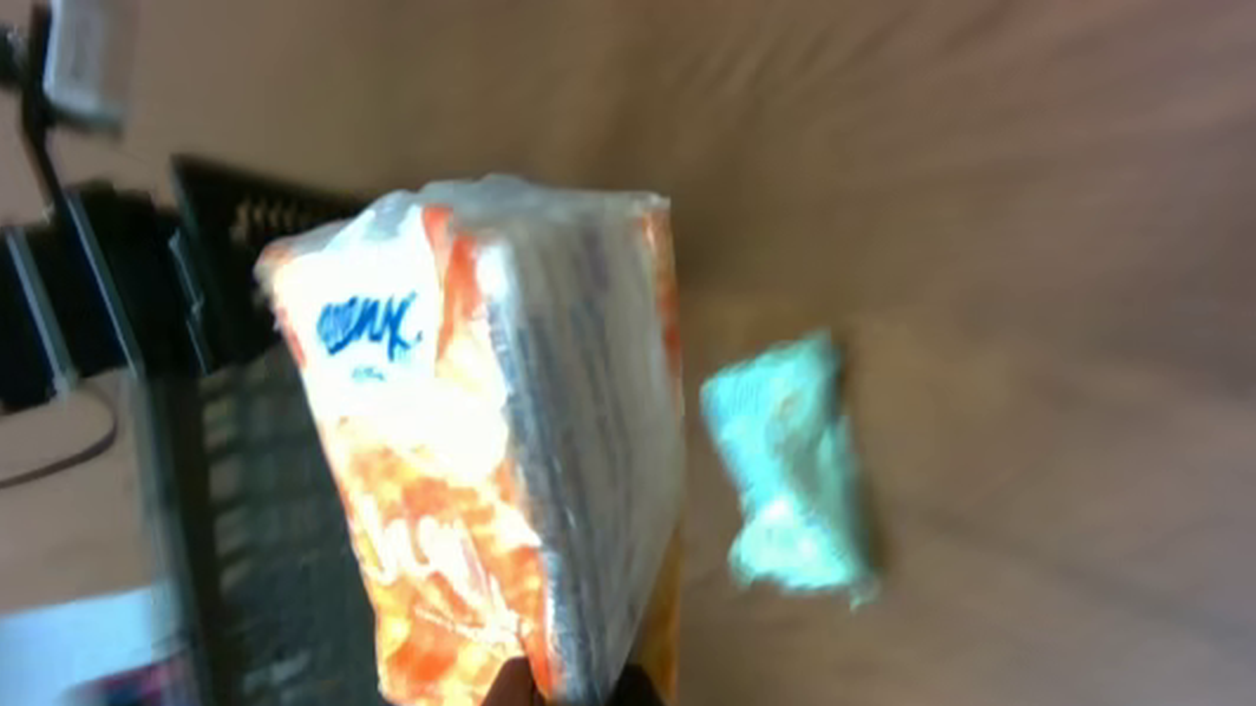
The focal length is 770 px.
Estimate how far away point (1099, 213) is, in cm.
25.6
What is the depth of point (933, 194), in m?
0.305
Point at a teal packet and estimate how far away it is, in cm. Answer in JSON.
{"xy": [770, 400], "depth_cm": 35.6}
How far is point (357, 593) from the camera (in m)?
0.545
